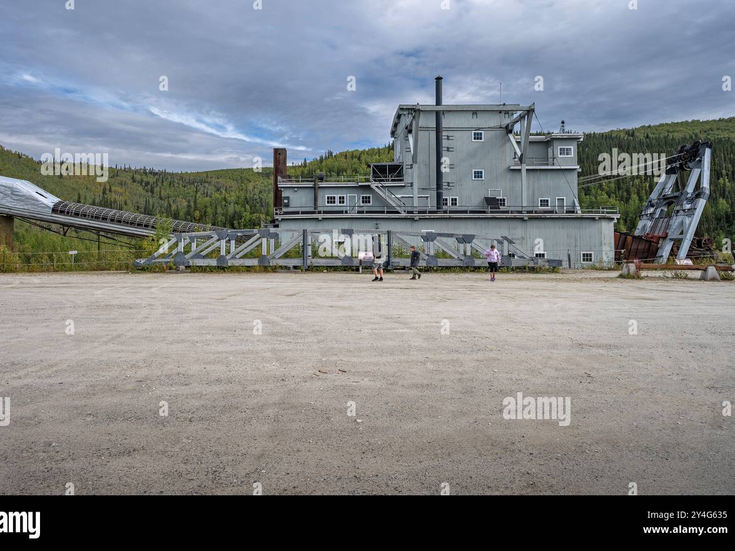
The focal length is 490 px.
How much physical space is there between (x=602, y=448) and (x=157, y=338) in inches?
248

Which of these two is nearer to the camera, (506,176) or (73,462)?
(73,462)

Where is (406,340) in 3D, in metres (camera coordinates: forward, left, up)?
(7.57, -0.59, -0.99)

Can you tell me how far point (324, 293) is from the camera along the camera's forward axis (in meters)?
15.3

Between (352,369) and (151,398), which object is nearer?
(151,398)

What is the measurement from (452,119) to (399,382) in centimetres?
4053

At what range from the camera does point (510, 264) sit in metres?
28.9

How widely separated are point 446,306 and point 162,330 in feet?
21.4

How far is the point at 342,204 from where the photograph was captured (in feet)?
140

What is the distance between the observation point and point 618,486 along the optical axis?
3.00m

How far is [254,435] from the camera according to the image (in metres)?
3.74

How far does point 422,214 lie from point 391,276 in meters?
14.3

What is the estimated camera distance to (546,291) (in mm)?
16301

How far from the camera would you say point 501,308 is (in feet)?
38.5

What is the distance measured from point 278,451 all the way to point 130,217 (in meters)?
36.8

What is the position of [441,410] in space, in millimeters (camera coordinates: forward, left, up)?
(4343, -649, -1182)

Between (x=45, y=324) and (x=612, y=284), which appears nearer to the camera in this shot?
(x=45, y=324)

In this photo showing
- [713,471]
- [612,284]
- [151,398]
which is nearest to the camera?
[713,471]

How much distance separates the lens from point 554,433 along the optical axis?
390 centimetres

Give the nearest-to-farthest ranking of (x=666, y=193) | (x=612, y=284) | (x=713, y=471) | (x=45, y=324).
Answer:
1. (x=713, y=471)
2. (x=45, y=324)
3. (x=612, y=284)
4. (x=666, y=193)

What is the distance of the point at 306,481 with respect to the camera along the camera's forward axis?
9.88 ft

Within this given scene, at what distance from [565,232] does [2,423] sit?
129 feet

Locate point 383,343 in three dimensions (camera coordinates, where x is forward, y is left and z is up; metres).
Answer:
(7.32, -0.24, -1.01)
